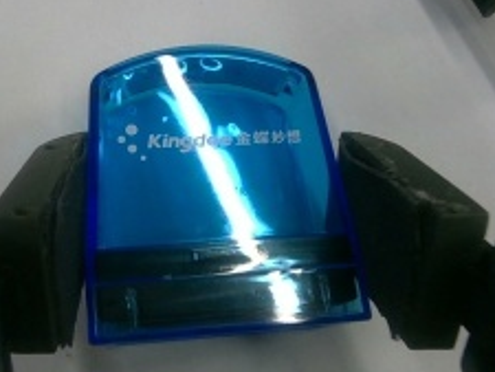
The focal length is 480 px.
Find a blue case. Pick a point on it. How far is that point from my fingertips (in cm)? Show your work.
Where the fingertips would meet: pixel (217, 208), depth ≈ 11.2 cm
Blue case: pixel (221, 247), depth ≈ 8.2 cm
Forward = object depth − fingertip depth = 8.2 − 11.2 = -3.0 cm
Right of the fingertips ≈ -0.2 cm
Down from the fingertips ≈ 0.5 cm
Distance = √(forward² + right² + down²) = √((-3.0)² + (-0.2)² + 0.5²) = 3.0 cm
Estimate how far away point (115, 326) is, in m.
0.08
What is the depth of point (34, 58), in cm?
11.7
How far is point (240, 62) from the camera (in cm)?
9.4
